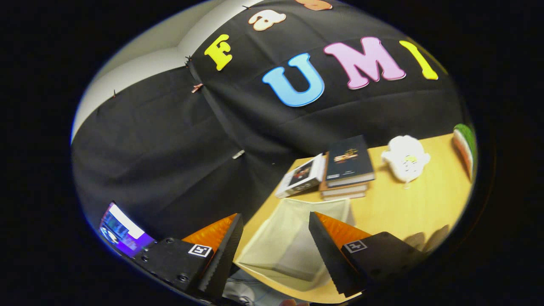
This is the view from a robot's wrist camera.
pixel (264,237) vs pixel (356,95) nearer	Pixel (264,237).
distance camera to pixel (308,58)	53.7 cm.
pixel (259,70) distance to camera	70.9 cm.
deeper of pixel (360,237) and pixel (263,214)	Pixel (263,214).
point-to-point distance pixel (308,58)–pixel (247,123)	67.8 cm.
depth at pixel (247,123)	100.6 cm.
